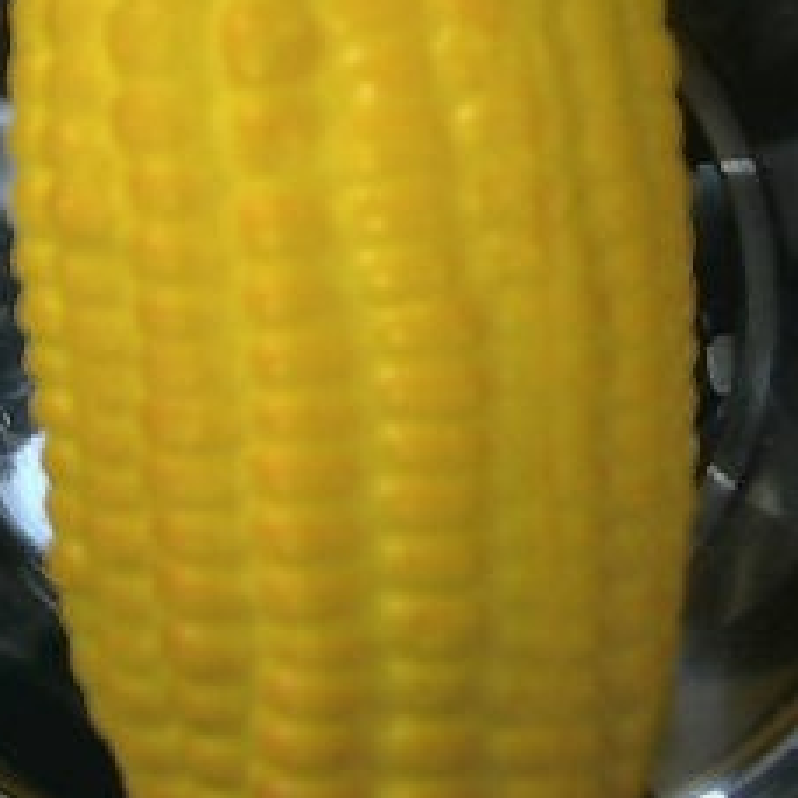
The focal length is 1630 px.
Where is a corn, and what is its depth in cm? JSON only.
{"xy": [355, 229], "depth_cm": 12.3}
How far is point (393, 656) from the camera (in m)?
0.121
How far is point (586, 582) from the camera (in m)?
0.130
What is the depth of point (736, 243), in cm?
22.8
